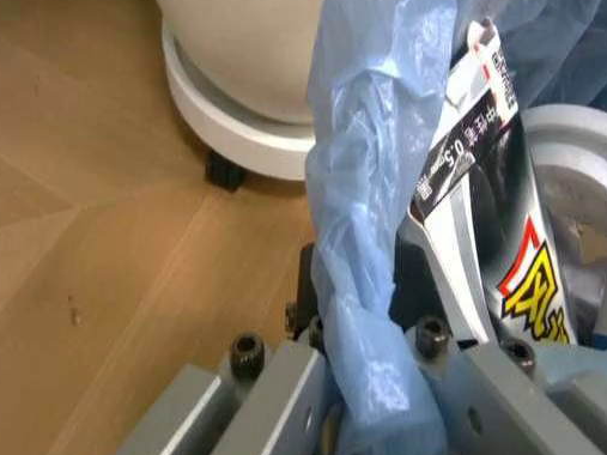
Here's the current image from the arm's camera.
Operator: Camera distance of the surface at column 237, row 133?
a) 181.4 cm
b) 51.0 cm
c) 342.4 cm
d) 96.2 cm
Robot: b)
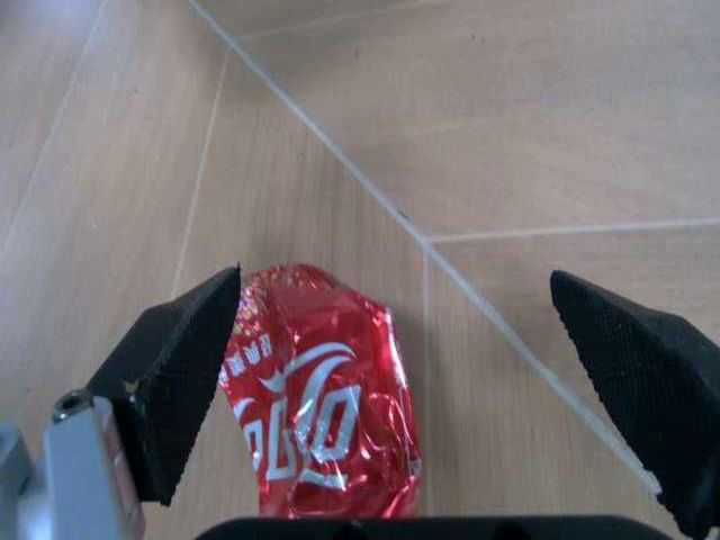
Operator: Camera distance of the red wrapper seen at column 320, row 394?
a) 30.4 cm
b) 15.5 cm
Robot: b)
